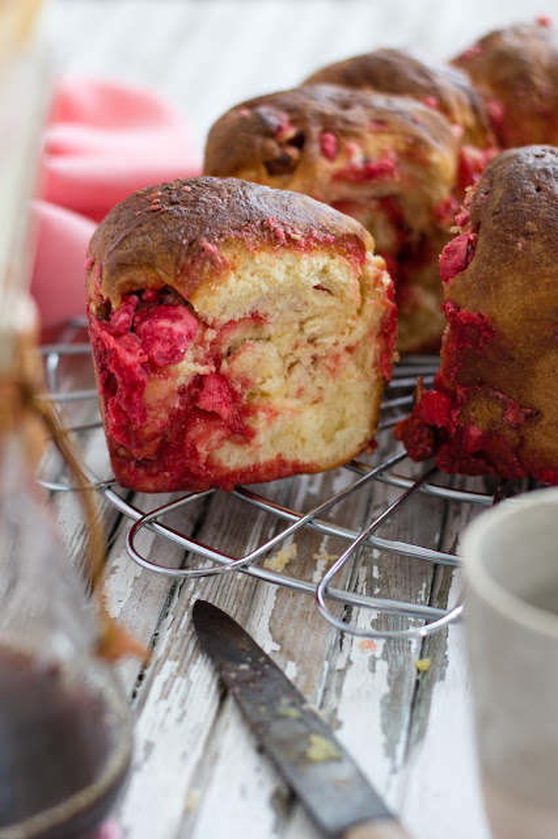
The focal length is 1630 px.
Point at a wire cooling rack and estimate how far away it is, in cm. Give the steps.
Location: (288, 517)
Endpoints: (49, 395), (457, 560)
Span in pixels = sqrt((457 - 49)**2 + (560 - 395)**2) = 440 px
Real span ~ 13.0 cm
Distance = focal length * real span / span in pixels = 1630 * 13.0 / 440 = 48.2 cm
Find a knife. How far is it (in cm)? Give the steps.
Location: (295, 734)
Endpoints: (195, 603), (373, 837)
Span in pixels = sqrt((373 - 195)**2 + (837 - 603)**2) = 294 px
Real span ~ 7.2 cm
Distance = focal length * real span / span in pixels = 1630 * 7.2 / 294 = 39.9 cm
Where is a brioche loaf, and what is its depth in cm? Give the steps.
Location: (236, 334)
Endpoints: (181, 182), (283, 476)
Span in pixels = sqrt((283 - 181)**2 + (476 - 182)**2) = 311 px
Real span ~ 9.0 cm
Distance = focal length * real span / span in pixels = 1630 * 9.0 / 311 = 47.2 cm
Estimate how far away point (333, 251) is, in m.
0.475
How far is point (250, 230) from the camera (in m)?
0.465
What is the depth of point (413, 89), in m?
0.569
